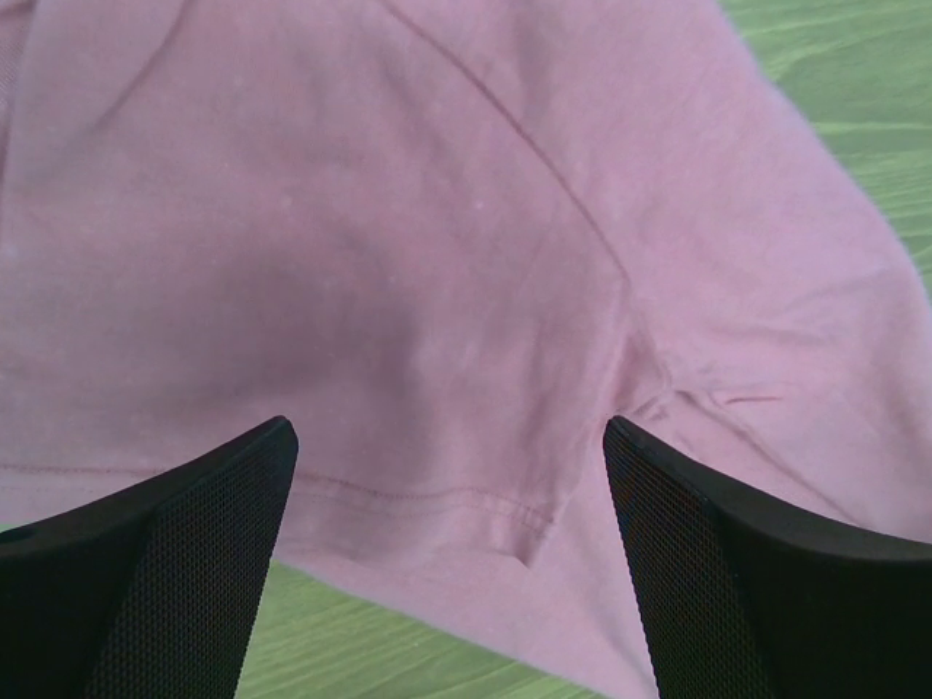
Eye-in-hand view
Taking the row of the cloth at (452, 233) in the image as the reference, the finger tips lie below it.
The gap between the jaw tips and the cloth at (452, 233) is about 2.7 inches.
